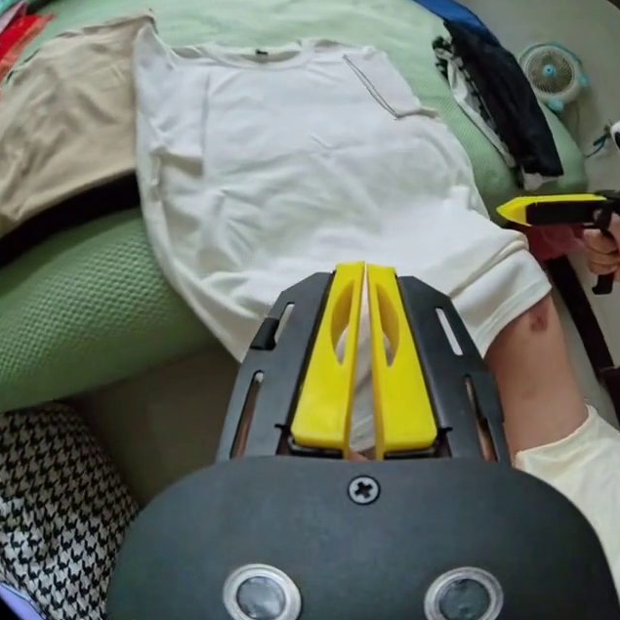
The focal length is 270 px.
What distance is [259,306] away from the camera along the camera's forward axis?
25.5 centimetres

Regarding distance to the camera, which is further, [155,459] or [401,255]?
[155,459]

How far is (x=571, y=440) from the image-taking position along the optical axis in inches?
8.26

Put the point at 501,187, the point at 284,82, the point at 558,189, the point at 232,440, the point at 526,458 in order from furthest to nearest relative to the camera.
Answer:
the point at 558,189
the point at 501,187
the point at 284,82
the point at 526,458
the point at 232,440

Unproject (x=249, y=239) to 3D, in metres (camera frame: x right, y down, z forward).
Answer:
(-0.063, -0.070, 0.274)

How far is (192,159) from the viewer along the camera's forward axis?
26.5 centimetres

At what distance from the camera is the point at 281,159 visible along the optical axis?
29.3 cm

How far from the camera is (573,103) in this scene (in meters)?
0.550

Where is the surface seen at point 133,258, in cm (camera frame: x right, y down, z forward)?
(-17.7, -4.5, 24.4)

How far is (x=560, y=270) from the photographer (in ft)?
3.379

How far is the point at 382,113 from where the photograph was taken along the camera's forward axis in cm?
34.8

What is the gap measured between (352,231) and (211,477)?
0.282m

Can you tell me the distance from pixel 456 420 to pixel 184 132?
0.371m

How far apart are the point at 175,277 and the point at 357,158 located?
0.840 ft

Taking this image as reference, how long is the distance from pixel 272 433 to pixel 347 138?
1.193ft

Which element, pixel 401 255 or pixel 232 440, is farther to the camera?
pixel 401 255

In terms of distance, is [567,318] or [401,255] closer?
[401,255]

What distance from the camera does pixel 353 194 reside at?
0.996ft

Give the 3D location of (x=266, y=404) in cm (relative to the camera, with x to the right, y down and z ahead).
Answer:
(-1.3, 2.6, 7.4)

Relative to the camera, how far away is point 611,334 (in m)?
0.867

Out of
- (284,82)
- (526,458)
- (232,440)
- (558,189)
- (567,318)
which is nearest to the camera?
(232,440)

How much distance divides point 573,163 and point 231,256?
1070 millimetres

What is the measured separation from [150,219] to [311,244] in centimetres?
16.6
